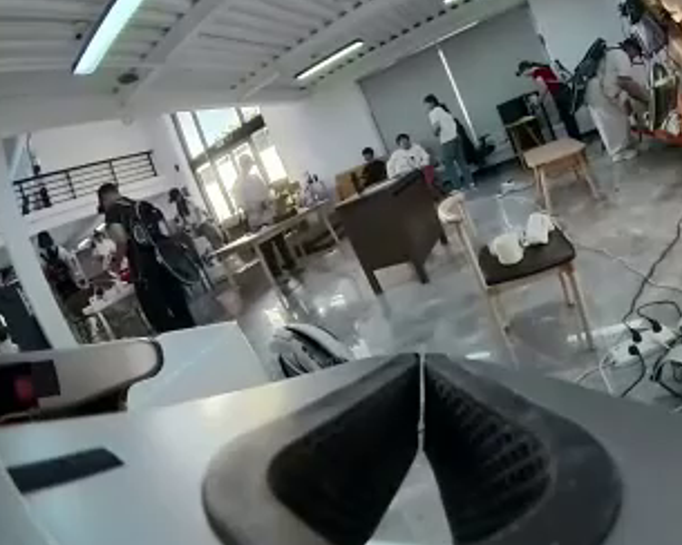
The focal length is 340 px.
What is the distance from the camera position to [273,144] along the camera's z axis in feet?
14.049

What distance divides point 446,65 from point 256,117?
8.315ft

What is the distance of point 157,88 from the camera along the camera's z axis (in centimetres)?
353.8

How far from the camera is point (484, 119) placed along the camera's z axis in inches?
150.01

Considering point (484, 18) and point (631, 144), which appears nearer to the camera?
point (631, 144)

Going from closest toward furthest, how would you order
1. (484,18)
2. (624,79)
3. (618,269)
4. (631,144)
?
(618,269) < (624,79) < (631,144) < (484,18)

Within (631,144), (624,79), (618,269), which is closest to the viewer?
(618,269)

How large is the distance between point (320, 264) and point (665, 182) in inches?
144.82

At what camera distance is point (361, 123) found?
3.924 m

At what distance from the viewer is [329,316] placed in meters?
2.686

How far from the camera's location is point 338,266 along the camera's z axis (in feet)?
12.747

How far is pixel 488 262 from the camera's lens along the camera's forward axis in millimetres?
1207

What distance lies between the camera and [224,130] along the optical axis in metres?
3.977

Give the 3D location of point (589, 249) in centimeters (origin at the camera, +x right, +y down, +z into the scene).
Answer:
(141.5, -7.2, 163.6)

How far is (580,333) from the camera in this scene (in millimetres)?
1175

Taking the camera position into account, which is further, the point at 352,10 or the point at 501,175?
the point at 501,175

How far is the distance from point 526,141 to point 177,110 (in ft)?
14.695

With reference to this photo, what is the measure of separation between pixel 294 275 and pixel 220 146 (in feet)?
6.003

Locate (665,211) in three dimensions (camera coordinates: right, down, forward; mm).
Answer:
(1942, -266, 1456)

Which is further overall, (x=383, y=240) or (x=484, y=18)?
(x=484, y=18)

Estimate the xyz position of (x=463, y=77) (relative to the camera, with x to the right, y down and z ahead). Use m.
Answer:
(1.530, -2.496, 3.657)

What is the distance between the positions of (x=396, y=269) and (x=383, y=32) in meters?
3.123

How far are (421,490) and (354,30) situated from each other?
181.43 inches
